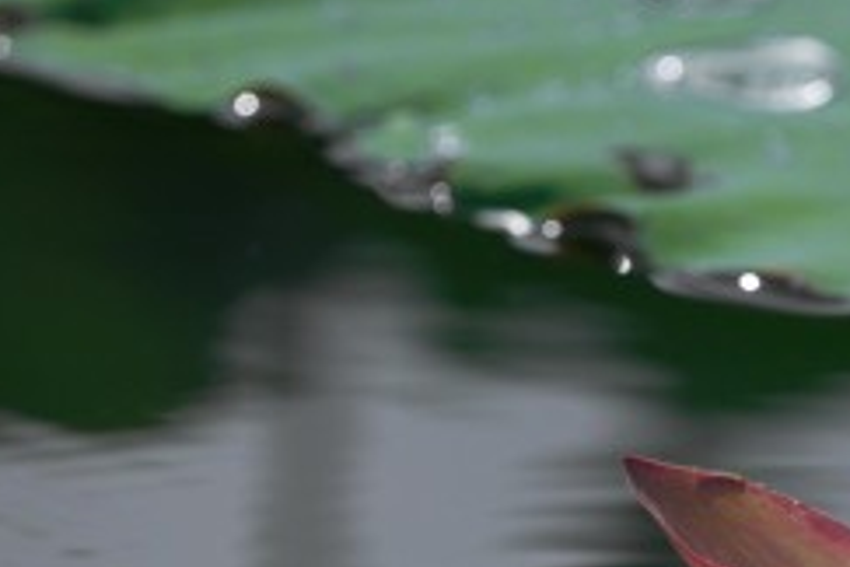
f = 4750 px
- the small water bead near 753,75 depth from viewpoint: 879 millimetres
- the pink lotus petal near 809,561 → the small water bead near 753,75 length: 208 millimetres
- how much farther the spot at pixel 571,341 is than the pink lotus petal near 809,561: 112 millimetres
- depth to the spot at pixel 320,530: 712 millimetres
- depth of the spot at pixel 449,432: 756 millimetres
- measured depth of the spot at pixel 75,432: 750 millimetres
